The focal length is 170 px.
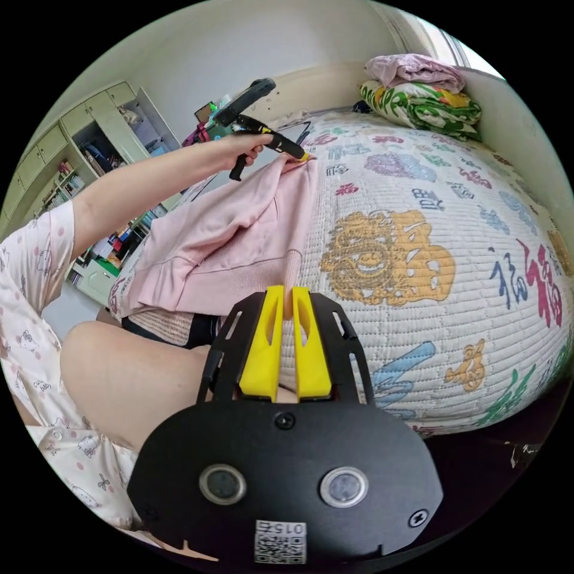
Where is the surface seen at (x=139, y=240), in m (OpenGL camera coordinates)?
(-2.340, 0.804, -2.026)

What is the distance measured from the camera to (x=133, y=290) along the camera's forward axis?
0.415 meters

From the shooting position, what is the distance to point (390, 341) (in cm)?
18.7

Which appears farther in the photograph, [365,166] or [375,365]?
[365,166]

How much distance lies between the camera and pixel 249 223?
12.95 inches

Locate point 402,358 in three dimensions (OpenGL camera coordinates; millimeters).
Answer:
(148, -85, -174)

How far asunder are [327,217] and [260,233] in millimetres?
144

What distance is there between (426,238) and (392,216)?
78 mm

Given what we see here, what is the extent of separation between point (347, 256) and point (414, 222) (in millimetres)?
159

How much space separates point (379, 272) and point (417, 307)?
0.245 feet

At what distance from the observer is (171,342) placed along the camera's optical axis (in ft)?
1.086

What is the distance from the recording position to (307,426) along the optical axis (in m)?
0.043

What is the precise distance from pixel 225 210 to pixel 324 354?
0.410 m

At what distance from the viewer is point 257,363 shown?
0.226ft

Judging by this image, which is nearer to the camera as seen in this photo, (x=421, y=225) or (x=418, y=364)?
(x=418, y=364)

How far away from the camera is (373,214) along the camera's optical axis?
0.939 ft

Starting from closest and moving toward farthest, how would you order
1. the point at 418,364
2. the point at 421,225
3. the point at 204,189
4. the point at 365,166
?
the point at 418,364 → the point at 421,225 → the point at 365,166 → the point at 204,189

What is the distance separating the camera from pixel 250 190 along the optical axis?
1.253 ft

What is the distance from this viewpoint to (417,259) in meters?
0.220

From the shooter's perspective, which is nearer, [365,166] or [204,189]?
[365,166]

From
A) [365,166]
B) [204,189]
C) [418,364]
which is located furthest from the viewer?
[204,189]

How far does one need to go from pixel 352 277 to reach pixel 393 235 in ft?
0.382

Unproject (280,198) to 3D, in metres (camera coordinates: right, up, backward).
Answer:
(-0.013, 0.217, -0.361)
